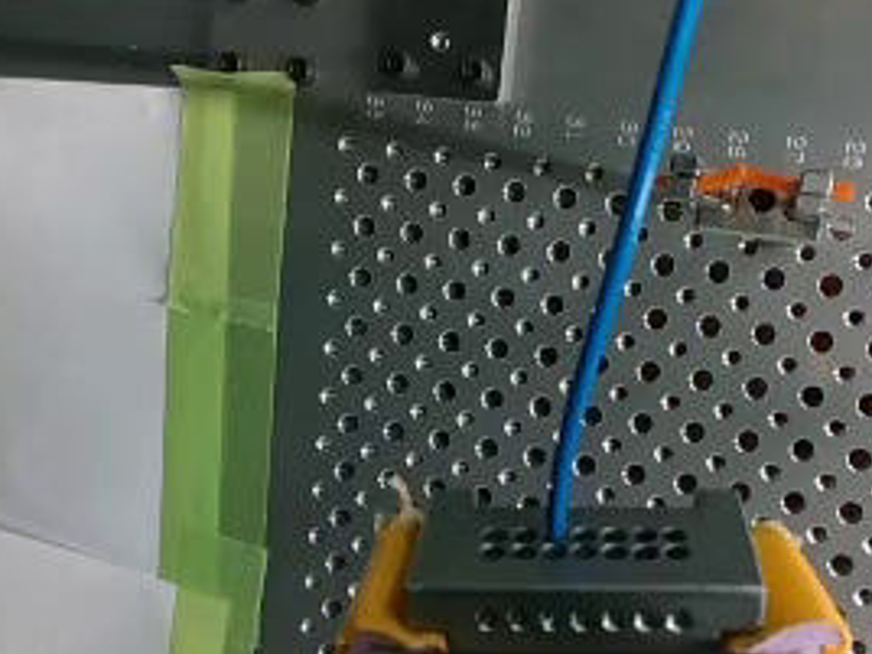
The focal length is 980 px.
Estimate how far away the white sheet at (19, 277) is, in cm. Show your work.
Actual size ~ 19.9 cm
Endpoints: (7, 528), (29, 83)
Apparent size = sqrt((29 - 7)**2 + (528 - 83)**2) = 446 px
Distance from the camera = focal length * actual size / apparent size = 980 * 19.9 / 446 = 43.7 cm
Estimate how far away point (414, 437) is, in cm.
39.5
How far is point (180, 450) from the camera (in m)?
0.423
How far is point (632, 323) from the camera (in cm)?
36.7
